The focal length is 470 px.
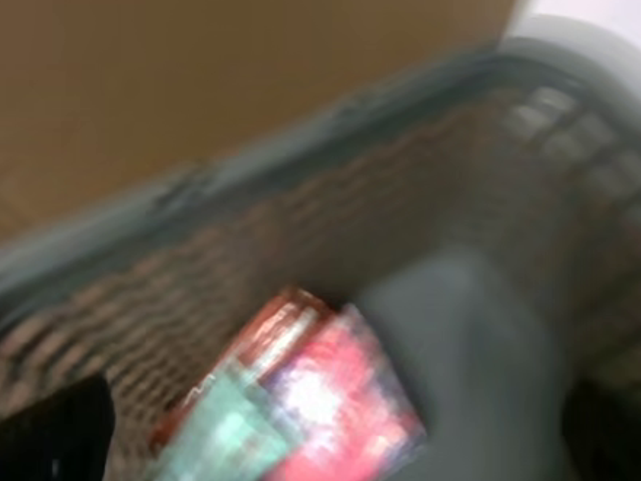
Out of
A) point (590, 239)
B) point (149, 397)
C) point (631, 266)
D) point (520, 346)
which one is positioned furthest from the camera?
point (520, 346)

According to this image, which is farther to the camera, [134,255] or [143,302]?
[143,302]

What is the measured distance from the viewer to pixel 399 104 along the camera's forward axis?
0.290 meters

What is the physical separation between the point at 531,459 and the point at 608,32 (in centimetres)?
44.5

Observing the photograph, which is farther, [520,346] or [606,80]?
[520,346]

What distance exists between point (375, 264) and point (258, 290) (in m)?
0.119

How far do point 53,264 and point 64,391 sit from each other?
192mm

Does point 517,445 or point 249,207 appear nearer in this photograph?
point 249,207

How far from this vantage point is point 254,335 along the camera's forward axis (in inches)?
15.83

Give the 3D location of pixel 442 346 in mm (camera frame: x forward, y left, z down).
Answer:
(449, -116, 100)

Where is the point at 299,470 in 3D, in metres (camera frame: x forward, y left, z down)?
(0.384, 0.017, 0.185)

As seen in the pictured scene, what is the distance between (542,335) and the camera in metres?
0.443

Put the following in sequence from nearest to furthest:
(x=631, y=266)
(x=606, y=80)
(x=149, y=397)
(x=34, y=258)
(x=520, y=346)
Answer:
(x=34, y=258), (x=606, y=80), (x=631, y=266), (x=149, y=397), (x=520, y=346)

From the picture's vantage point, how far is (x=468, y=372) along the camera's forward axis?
1.431 feet

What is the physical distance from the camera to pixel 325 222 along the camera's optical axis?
33.9 centimetres

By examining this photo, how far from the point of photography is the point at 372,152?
30.7 cm

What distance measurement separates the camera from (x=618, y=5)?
47.3 centimetres

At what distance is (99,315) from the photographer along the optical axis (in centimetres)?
29.2

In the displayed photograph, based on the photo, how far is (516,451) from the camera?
1.317ft

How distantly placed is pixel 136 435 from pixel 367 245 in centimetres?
23.9

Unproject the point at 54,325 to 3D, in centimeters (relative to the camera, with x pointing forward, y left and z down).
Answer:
(27.8, 15.4, 4.9)

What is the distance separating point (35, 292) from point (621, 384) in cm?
42.9

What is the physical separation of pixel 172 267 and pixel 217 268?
0.111 ft
